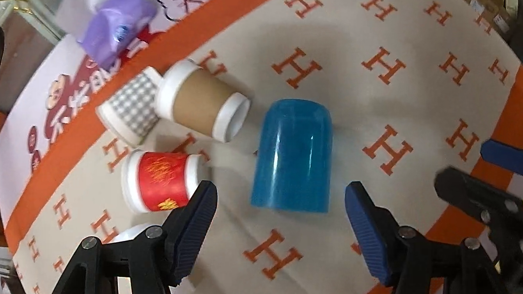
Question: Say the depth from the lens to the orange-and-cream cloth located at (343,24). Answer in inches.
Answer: It's about 13.1 in away.

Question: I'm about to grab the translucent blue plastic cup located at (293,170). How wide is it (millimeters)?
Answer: Just about 71 mm.

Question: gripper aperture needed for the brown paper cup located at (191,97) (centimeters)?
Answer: Approximately 6.2 cm.

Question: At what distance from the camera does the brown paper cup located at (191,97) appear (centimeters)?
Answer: It's about 23.9 cm away.

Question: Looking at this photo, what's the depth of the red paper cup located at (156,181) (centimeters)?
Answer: Its depth is about 21.0 cm.

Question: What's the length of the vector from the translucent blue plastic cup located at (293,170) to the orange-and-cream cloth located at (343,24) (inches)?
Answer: Just about 9.3 in.

